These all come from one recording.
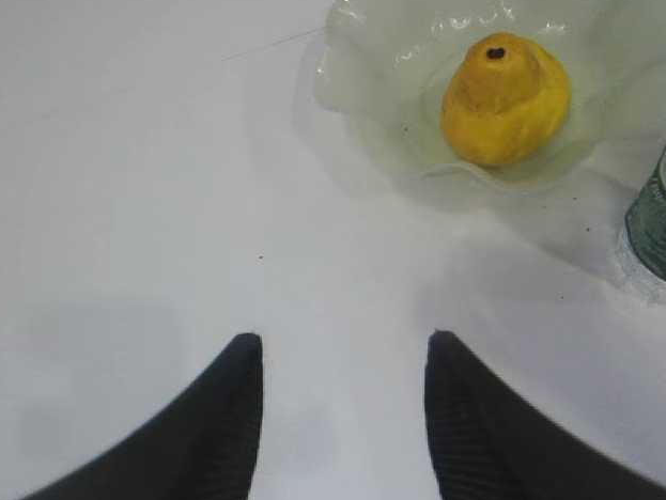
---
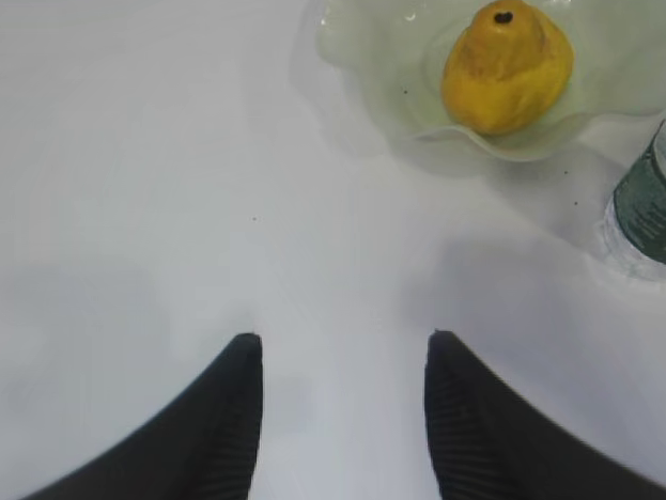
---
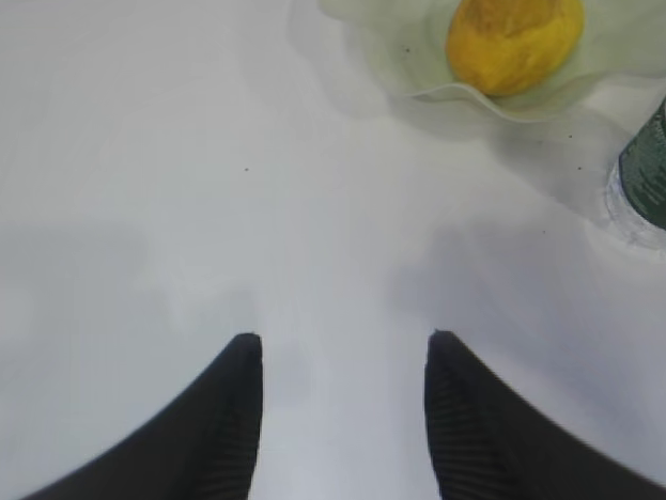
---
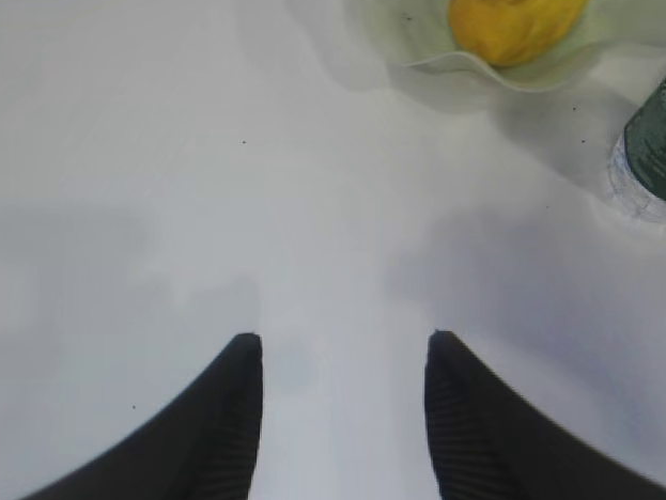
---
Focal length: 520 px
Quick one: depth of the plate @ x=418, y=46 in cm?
32.5 cm.

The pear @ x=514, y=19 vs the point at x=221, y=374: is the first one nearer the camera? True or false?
False.

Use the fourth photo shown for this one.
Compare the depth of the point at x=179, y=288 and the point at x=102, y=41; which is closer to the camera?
The point at x=179, y=288.

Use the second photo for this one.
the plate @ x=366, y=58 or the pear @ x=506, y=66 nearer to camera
The pear.

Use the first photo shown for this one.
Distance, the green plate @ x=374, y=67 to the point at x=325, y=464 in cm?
25.5 cm.

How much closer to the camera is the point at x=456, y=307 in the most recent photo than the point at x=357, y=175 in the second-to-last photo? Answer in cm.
4.4 cm.

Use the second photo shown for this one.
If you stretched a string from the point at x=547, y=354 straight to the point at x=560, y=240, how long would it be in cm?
6.7 cm.

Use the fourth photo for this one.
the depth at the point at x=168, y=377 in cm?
28.3 cm.

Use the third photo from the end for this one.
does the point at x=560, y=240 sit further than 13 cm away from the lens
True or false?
True.

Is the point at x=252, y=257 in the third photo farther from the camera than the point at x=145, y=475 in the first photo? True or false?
True.

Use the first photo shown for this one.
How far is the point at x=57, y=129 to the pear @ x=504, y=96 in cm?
36.0 cm.

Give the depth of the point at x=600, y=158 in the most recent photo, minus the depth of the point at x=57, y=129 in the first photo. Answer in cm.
-14.7 cm.

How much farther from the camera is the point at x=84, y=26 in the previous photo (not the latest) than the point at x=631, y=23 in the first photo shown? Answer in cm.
7.2 cm.

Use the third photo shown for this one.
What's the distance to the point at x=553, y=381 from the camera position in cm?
26.3 cm.

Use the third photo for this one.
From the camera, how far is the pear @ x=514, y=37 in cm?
27.1 cm.

